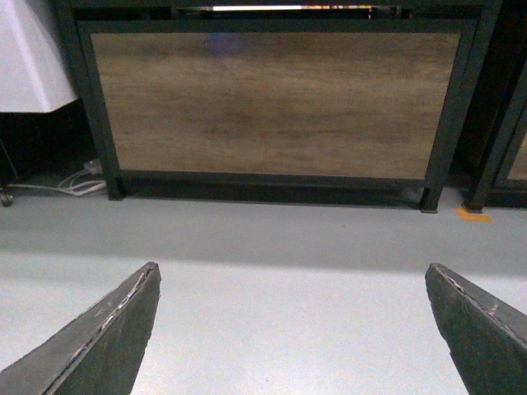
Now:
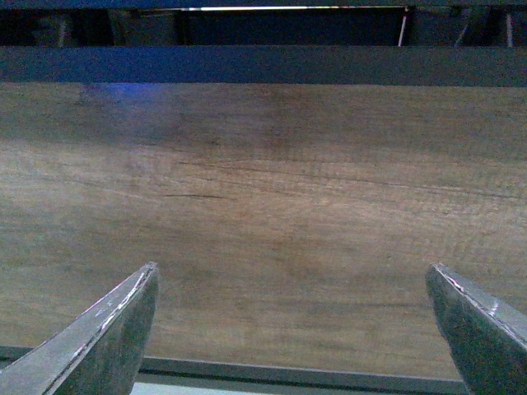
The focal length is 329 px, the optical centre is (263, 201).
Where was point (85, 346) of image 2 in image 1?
on the gripper
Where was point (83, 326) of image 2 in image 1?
on the gripper
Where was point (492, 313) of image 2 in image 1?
on the gripper
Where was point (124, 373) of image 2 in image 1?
on the gripper
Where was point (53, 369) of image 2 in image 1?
on the gripper
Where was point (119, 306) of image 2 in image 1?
on the gripper
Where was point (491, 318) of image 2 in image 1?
on the gripper
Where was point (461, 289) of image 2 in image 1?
on the gripper
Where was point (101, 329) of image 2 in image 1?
on the gripper
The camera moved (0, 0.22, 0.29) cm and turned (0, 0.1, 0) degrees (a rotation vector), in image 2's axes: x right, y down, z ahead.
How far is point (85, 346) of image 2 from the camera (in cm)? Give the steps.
Same point in image 1: it moves with the camera, so can't triangulate
Depth by eye ≈ 6.6 cm
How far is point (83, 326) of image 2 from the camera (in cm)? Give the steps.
Same point in image 1: it moves with the camera, so can't triangulate
Depth by eye ≈ 7.1 cm
